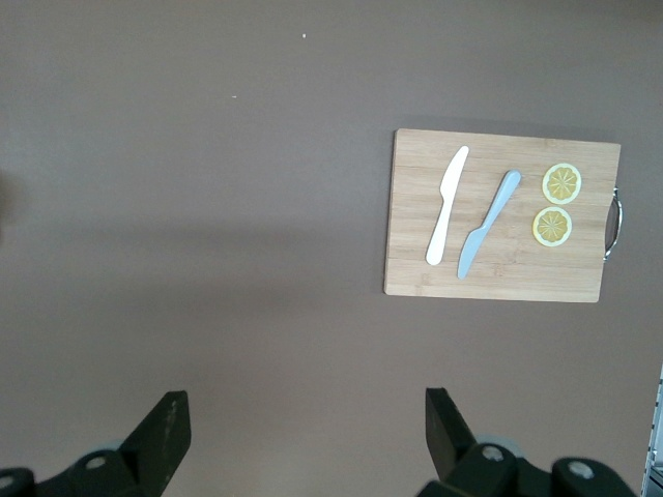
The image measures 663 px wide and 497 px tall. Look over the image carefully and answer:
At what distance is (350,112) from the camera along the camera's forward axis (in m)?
0.565

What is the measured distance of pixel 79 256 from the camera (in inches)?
22.54

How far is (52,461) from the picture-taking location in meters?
0.610

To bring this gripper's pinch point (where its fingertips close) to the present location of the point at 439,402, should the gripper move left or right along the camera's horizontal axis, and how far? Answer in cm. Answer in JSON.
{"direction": "right", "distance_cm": 4.6}

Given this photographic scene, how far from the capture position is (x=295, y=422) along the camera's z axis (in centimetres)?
62.1

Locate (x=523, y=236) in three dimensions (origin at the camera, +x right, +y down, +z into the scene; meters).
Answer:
(0.277, -0.020, 0.583)

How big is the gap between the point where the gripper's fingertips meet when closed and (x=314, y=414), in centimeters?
49.7

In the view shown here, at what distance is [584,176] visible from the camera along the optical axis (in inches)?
22.61

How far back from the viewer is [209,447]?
2.031ft

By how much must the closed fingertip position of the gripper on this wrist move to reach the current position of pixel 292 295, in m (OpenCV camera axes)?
(-0.050, 0.008, 0.431)

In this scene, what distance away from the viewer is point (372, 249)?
59.1 centimetres

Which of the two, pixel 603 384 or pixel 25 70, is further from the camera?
pixel 603 384

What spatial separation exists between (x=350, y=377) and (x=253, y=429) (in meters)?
0.172

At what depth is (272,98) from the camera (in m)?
0.558

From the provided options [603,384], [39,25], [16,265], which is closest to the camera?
[39,25]

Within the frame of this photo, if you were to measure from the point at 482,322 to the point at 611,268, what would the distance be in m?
0.217

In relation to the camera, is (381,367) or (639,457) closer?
(381,367)

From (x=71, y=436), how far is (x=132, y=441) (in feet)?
2.106

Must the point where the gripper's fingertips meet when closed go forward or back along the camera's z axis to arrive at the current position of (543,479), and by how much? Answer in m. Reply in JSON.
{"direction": "back", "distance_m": 0.064}

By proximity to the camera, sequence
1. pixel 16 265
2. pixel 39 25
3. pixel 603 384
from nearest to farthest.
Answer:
pixel 39 25 < pixel 16 265 < pixel 603 384

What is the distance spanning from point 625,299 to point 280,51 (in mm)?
638

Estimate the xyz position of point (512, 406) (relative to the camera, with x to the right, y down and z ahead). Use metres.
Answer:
(0.284, 0.249, 0.633)

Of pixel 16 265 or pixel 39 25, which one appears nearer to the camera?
pixel 39 25

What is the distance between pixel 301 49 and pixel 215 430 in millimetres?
577

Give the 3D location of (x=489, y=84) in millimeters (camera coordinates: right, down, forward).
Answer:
(222, -237, 568)

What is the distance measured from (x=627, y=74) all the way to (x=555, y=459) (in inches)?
23.83

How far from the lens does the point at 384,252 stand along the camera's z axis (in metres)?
0.592
